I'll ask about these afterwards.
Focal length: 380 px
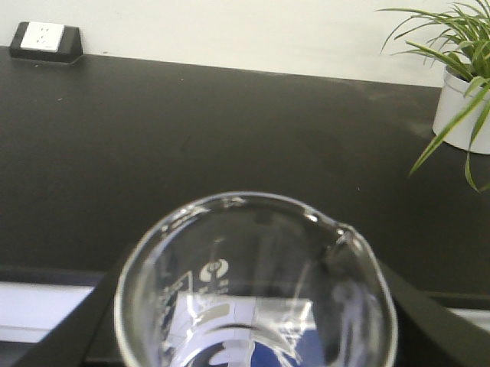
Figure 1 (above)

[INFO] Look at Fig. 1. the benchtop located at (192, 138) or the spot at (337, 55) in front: benchtop located at (192, 138)
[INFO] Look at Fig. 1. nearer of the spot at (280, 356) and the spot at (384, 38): spot at (280, 356)
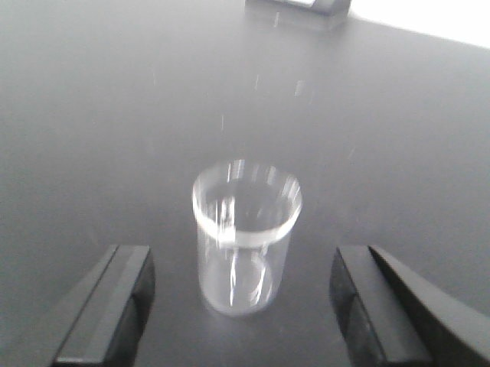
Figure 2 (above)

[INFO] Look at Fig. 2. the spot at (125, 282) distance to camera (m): 0.092
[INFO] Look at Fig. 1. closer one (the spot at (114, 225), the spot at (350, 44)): spot at (114, 225)
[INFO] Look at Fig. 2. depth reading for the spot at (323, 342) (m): 0.211
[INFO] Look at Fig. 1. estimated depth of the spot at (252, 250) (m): 0.114
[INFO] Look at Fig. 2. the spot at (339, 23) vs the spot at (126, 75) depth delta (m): 0.195
